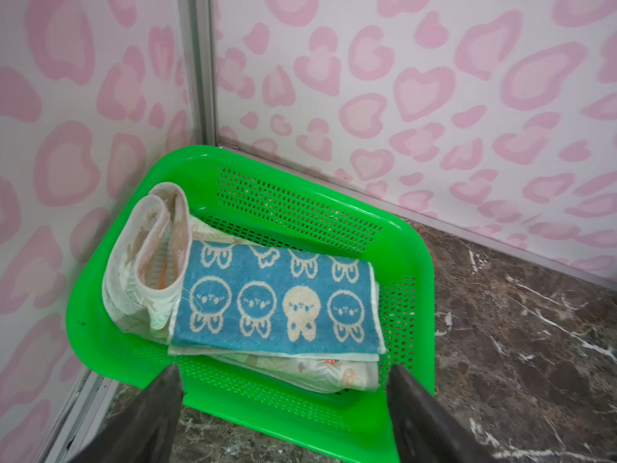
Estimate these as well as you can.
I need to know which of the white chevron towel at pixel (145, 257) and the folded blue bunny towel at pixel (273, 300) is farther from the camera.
the folded blue bunny towel
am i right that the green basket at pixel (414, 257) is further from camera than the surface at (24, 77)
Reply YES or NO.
YES
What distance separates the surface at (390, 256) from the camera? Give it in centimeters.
about 39.2 cm
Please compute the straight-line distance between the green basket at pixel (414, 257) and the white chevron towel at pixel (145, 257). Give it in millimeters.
about 326 mm
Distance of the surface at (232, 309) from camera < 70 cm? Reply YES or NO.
YES
